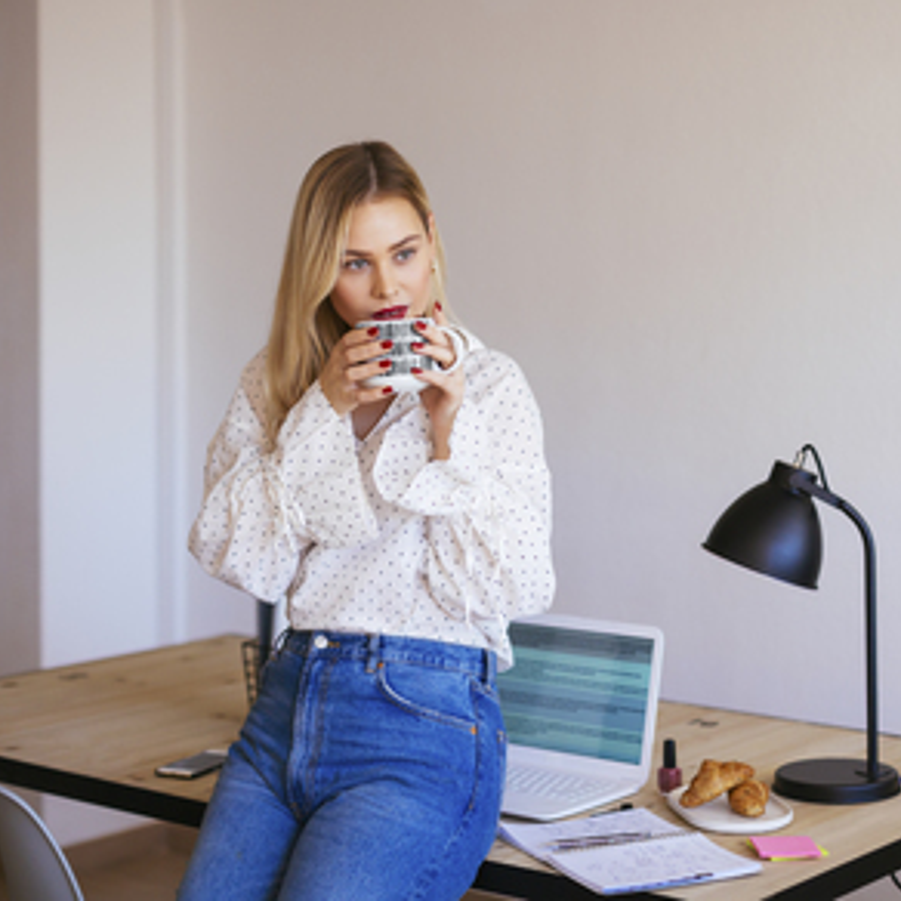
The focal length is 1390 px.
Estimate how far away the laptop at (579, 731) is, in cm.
181.7
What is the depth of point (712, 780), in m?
1.613
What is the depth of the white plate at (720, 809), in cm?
157.1
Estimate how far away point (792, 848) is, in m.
1.480
